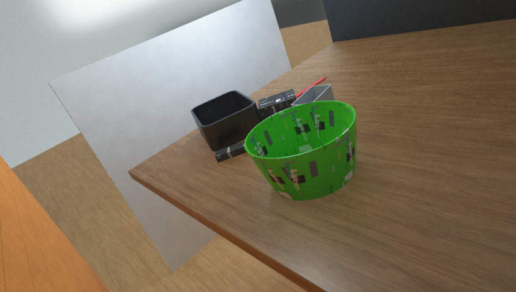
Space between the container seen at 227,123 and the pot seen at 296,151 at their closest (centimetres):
19
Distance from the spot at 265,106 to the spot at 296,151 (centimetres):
26
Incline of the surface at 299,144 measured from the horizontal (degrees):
76
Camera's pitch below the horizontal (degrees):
25
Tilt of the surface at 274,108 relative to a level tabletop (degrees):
89
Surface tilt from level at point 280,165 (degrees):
81
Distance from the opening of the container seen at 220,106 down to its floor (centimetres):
7
